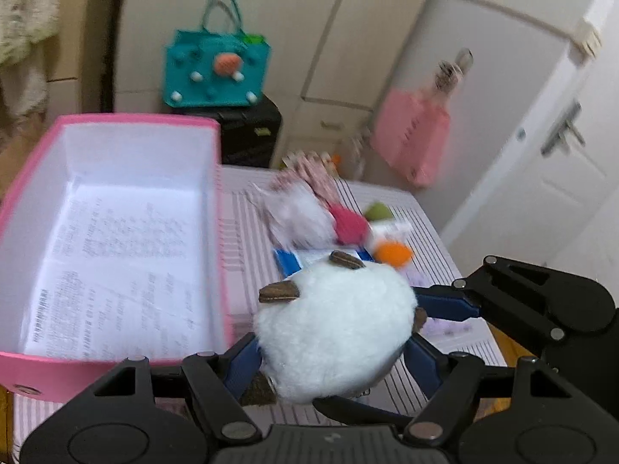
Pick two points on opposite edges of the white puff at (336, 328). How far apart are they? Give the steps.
True size ≈ 7.3 cm
Endpoints: (258, 339), (413, 318)
Apparent size = √((413 − 258)² + (339 − 318)²) = 156 px
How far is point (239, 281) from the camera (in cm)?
34.1
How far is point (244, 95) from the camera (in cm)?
83.6
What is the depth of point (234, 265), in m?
0.35
